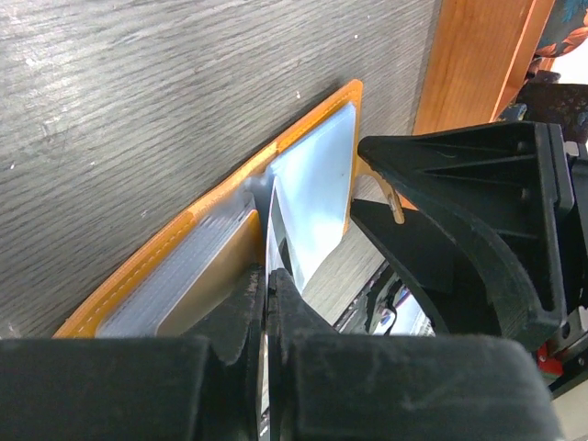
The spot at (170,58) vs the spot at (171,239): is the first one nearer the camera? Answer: yes
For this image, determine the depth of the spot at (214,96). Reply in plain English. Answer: It's 11.8 cm away.
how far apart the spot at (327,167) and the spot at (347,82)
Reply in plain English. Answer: Roughly 4.0 cm in a straight line.
